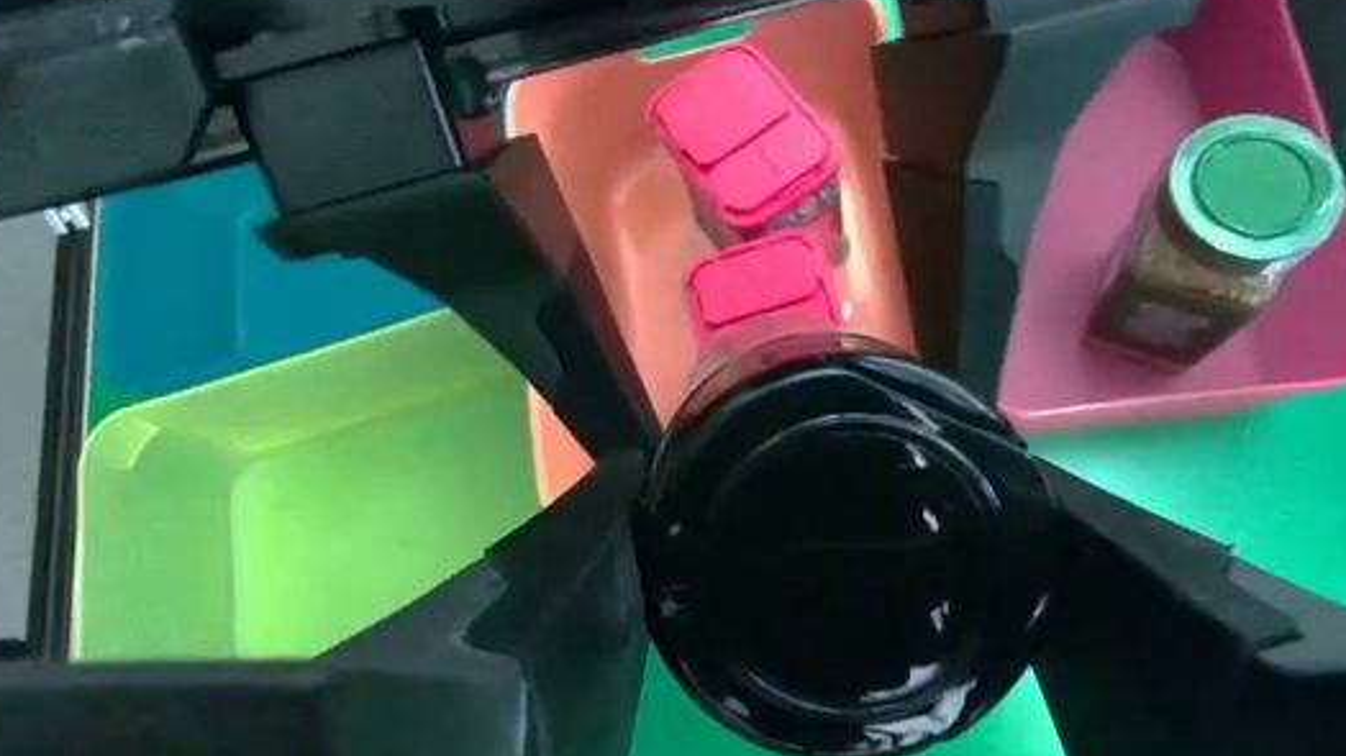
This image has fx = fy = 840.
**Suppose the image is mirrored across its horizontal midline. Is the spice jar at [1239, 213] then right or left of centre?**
right

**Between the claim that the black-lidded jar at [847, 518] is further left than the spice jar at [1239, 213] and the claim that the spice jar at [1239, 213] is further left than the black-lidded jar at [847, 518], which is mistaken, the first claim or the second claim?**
the second claim

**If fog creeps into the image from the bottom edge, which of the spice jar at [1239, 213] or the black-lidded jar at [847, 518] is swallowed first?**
the black-lidded jar

